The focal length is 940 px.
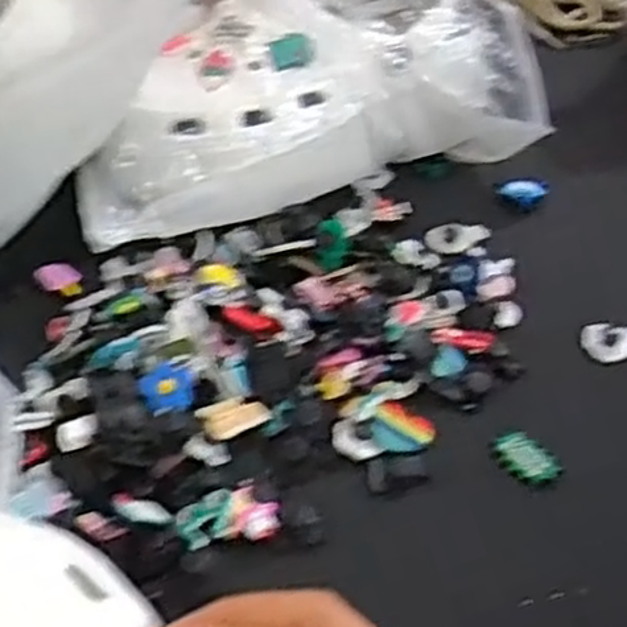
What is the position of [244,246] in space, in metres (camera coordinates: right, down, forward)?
(-0.038, -0.039, 0.543)

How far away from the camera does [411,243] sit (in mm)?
538

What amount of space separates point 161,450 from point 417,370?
129mm

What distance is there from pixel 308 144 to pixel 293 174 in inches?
0.78

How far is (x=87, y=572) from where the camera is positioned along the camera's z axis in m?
0.309

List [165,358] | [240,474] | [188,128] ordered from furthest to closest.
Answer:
1. [188,128]
2. [165,358]
3. [240,474]

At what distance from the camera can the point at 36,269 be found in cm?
54.0

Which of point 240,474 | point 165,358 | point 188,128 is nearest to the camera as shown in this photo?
point 240,474

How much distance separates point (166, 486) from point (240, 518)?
0.038 m

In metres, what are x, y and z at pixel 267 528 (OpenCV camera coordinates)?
(-0.019, 0.090, 0.407)

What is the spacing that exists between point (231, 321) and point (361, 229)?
0.106 metres

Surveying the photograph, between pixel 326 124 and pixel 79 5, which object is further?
pixel 326 124

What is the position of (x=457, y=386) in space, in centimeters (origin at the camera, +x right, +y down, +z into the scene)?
(7.2, 3.6, 46.9)

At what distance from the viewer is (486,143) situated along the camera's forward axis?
57.3 cm

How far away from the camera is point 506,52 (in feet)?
1.856

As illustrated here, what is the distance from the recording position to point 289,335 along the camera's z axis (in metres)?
0.491

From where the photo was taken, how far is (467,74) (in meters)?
0.561

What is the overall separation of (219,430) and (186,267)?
11.1 centimetres

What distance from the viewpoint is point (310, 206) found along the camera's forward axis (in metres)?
0.560

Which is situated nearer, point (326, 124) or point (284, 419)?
point (284, 419)

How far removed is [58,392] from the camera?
0.470 meters

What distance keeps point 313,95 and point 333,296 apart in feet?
0.410

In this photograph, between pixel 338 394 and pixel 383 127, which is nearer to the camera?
pixel 338 394
